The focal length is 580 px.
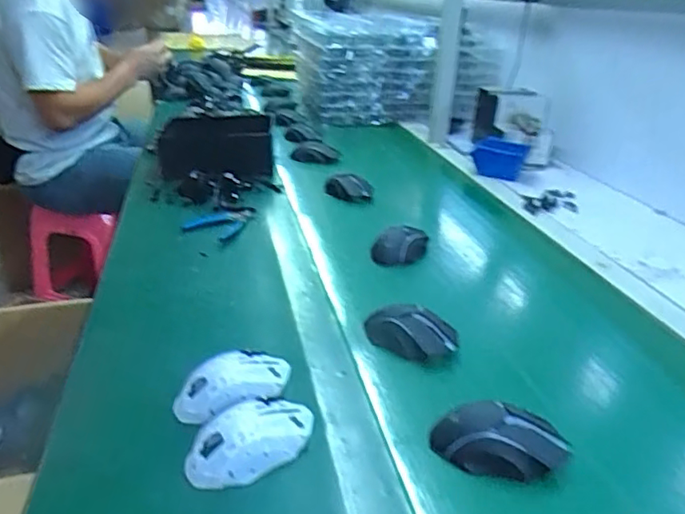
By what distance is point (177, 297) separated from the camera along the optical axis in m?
0.77

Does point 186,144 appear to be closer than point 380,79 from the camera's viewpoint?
Yes

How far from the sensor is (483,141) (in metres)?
1.29

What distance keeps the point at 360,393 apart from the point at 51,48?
133.4 cm

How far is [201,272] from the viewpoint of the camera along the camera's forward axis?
822 mm

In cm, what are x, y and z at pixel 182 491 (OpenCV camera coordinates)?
(-13.2, 19.3, 47.6)

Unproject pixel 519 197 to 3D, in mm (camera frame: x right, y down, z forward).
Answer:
(339, -113, 1118)

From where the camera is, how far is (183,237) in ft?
2.96

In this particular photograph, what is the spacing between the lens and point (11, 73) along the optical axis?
1.51 metres

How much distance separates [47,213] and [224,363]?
4.331ft

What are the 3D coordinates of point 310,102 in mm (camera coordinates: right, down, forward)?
(-94, -453, 1712)

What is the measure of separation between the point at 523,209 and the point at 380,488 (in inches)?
28.34

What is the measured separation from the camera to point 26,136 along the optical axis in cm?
158.1

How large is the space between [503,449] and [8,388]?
2.576 ft

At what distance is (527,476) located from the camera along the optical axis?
19.55 inches

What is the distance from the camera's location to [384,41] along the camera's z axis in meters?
1.57

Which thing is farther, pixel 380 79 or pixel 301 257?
pixel 380 79

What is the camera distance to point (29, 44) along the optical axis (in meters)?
1.44

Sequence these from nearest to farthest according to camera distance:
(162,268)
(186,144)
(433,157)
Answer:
(162,268), (186,144), (433,157)

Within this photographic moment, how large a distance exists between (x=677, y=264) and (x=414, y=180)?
1.882ft

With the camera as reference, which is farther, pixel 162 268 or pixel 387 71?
pixel 387 71

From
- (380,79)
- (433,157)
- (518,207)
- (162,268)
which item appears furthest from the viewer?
(380,79)

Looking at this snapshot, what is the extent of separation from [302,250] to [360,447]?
1.379ft
